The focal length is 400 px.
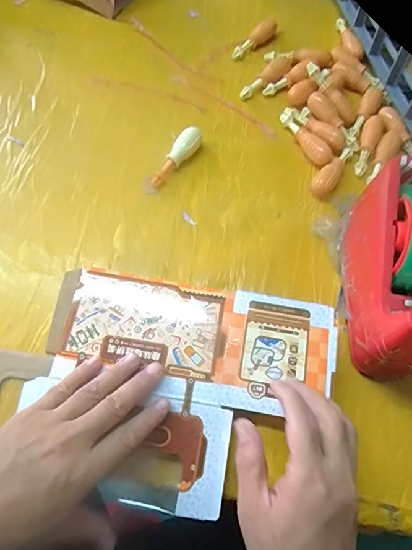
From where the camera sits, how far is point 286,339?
0.392 m

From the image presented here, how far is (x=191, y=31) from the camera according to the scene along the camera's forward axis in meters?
0.630

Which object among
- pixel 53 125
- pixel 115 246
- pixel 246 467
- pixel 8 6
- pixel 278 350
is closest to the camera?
pixel 246 467

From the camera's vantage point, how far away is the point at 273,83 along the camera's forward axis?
57.0 centimetres

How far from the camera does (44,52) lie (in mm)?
586

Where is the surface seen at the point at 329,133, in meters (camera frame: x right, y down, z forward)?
(0.162, -0.186, 0.527)

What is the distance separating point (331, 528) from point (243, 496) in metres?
0.063

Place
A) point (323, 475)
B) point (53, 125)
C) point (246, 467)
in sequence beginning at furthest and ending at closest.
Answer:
point (53, 125) → point (246, 467) → point (323, 475)

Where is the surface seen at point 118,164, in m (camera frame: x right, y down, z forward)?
(-0.110, -0.138, 0.503)

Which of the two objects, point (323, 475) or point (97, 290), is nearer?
point (323, 475)

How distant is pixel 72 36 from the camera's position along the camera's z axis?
60.5 centimetres

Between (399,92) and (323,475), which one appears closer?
(323,475)

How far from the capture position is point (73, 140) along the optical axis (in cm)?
51.8

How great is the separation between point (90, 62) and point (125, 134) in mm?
149

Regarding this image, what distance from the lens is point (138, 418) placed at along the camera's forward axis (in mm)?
343

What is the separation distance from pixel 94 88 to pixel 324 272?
1.326ft

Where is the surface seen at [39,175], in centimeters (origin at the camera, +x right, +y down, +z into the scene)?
(-20.5, -12.2, 49.3)

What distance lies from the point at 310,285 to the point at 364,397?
0.128 meters

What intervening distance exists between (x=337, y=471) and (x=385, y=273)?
0.191m

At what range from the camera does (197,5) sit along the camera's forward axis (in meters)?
0.659

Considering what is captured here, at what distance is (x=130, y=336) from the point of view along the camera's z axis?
38.6 cm

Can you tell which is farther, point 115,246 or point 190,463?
point 115,246

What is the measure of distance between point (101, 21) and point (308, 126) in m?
0.367
